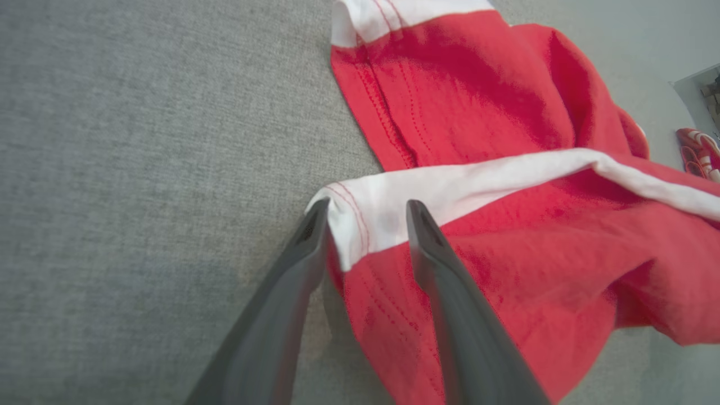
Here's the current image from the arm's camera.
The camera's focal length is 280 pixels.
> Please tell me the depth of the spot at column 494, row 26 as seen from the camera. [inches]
4.6
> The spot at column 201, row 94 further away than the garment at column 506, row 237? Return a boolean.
False
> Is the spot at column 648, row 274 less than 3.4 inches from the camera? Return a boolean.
False
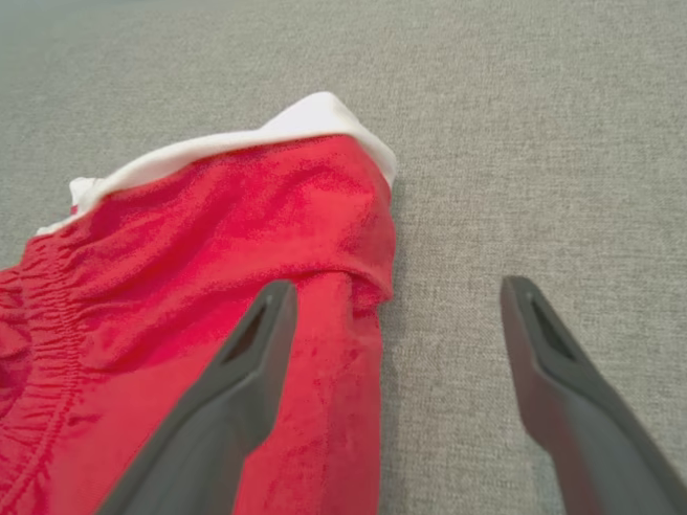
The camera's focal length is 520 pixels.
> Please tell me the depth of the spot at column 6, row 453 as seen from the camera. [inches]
6.0
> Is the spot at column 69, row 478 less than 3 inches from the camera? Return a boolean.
False
